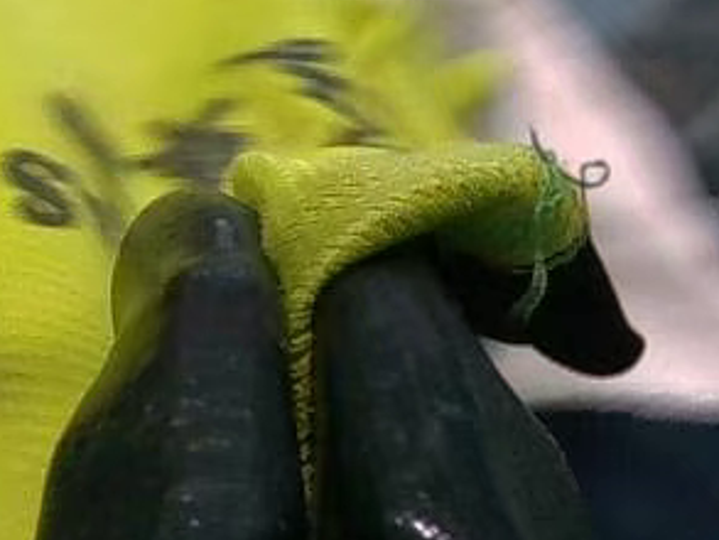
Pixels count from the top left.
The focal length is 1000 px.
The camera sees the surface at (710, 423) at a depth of 12 in.
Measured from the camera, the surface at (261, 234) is 3 in away.
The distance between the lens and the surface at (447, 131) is 13 in.
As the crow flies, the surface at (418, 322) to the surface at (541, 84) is 11 in.
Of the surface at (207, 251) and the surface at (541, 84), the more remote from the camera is the surface at (541, 84).
